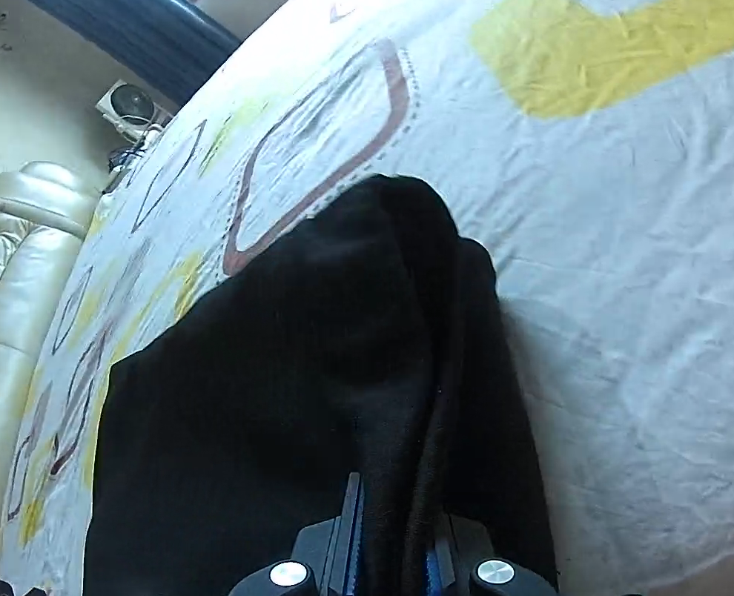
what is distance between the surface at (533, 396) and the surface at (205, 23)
3123 mm.

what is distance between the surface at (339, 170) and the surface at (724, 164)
249 mm.

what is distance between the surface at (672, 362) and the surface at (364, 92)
338 mm.

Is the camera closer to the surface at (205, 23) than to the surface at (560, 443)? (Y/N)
N.

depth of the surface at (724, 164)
136 mm.

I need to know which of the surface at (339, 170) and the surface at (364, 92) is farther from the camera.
The surface at (364, 92).

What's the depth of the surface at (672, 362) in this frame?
122 mm.

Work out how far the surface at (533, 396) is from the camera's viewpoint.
151 mm.

